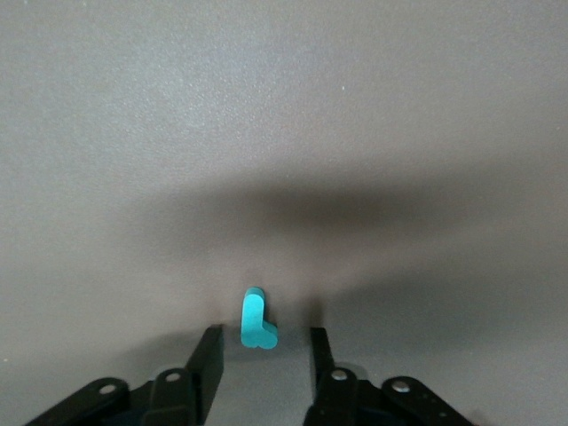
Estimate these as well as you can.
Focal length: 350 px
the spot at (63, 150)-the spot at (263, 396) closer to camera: the spot at (63, 150)
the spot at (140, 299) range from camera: 0.15 m
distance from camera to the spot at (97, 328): 0.16 m
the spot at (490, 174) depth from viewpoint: 0.15 m
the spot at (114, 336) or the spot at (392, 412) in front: the spot at (392, 412)
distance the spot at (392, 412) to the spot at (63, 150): 0.16 m
